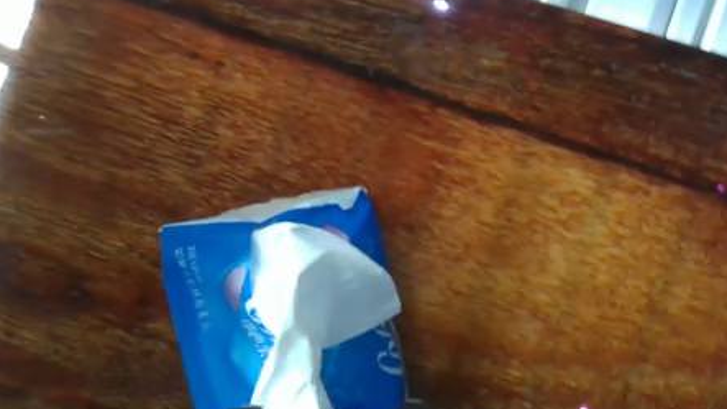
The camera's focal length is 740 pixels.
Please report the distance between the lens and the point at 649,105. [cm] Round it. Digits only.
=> 36
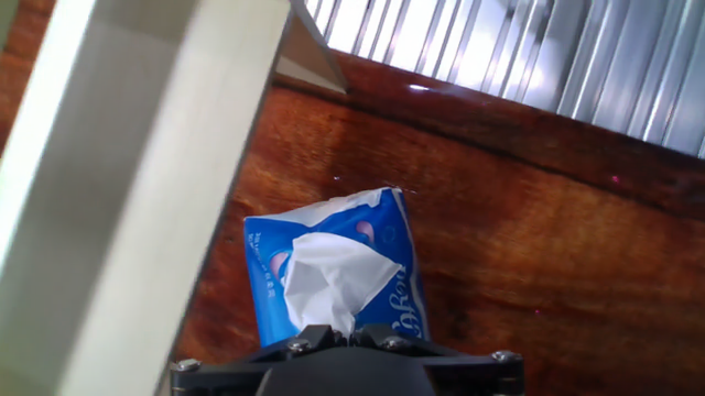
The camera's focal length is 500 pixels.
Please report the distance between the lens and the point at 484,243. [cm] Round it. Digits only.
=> 56
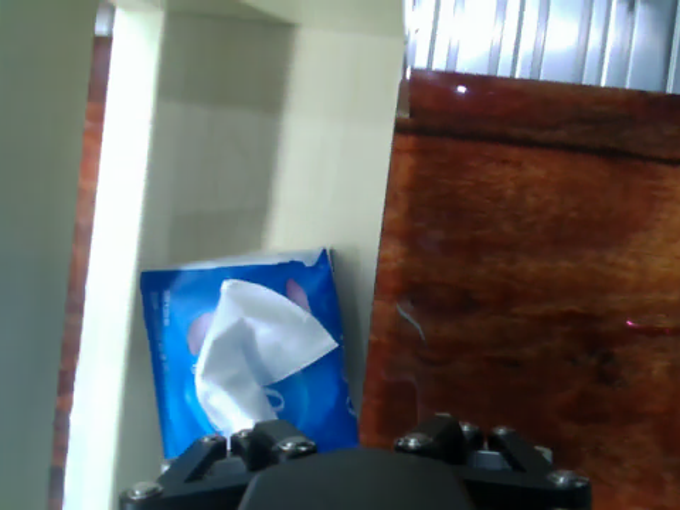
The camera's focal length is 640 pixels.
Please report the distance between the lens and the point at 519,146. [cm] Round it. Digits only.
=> 59
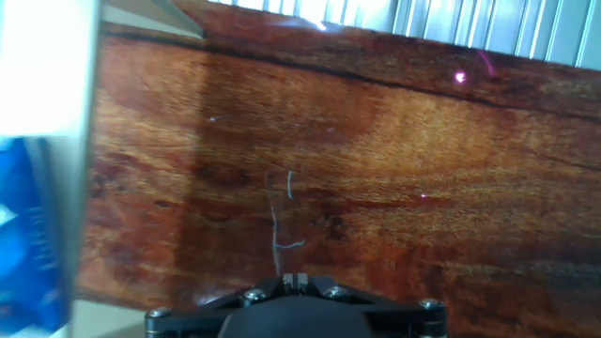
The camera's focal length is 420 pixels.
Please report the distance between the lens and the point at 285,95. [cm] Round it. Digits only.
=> 54
